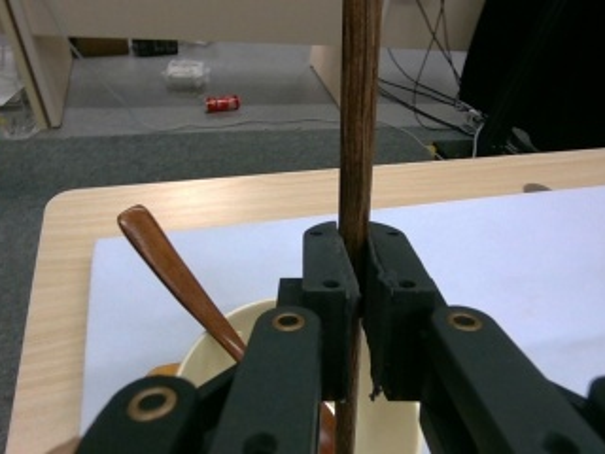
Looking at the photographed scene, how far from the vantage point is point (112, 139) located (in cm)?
151.3

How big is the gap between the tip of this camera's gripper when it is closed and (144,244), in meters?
0.13

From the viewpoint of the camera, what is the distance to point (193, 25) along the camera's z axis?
140.7cm

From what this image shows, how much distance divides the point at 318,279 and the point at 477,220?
38.3cm

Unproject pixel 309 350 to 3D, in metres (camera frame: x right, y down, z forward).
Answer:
(0.001, 0.019, 0.062)

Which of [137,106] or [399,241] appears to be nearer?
[399,241]

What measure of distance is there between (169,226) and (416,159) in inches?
57.81

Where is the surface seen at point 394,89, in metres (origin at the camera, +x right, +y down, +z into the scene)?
(0.486, -0.724, 2.147)

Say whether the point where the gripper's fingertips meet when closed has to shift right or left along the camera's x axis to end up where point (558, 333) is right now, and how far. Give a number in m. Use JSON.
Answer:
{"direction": "right", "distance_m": 0.199}

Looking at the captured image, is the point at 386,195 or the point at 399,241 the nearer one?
the point at 399,241

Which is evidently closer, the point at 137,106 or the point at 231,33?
the point at 231,33

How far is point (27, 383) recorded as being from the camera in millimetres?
270

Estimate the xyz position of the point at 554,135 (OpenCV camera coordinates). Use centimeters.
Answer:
(91.6, -33.3, 144.6)

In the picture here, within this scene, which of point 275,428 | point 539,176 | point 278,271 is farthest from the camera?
point 539,176

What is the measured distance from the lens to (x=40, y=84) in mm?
1393

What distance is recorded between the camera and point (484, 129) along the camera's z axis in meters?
1.62

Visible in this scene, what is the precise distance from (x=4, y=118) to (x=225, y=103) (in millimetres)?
782

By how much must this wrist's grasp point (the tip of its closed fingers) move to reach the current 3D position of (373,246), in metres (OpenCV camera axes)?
(0.003, -0.003, -0.018)

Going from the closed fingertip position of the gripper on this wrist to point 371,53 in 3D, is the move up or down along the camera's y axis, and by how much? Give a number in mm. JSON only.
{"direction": "up", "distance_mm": 42}

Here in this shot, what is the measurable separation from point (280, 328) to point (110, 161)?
1521mm

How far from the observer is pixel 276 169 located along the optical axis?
1.52m

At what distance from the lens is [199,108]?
174.2cm

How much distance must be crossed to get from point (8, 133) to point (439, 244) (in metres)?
1.58

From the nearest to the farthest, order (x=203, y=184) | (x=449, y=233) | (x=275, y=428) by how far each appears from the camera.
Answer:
(x=275, y=428) → (x=449, y=233) → (x=203, y=184)

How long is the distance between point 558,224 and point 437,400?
17.47 inches

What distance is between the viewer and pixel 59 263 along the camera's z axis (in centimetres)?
33.9

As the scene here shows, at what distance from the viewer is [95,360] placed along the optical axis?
26.7 centimetres
